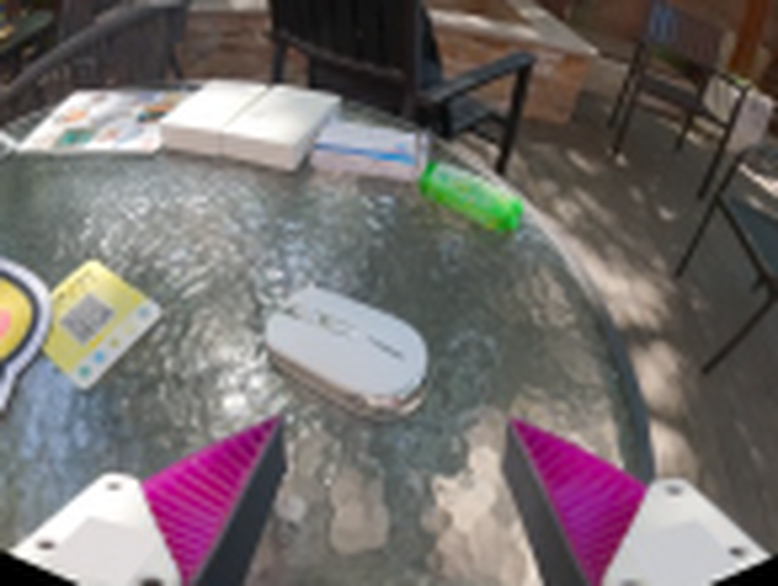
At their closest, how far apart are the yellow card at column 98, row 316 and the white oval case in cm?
8.2
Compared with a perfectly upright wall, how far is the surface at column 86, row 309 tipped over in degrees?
89
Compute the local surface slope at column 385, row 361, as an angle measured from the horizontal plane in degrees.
7
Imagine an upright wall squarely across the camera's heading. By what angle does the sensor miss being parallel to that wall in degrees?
46
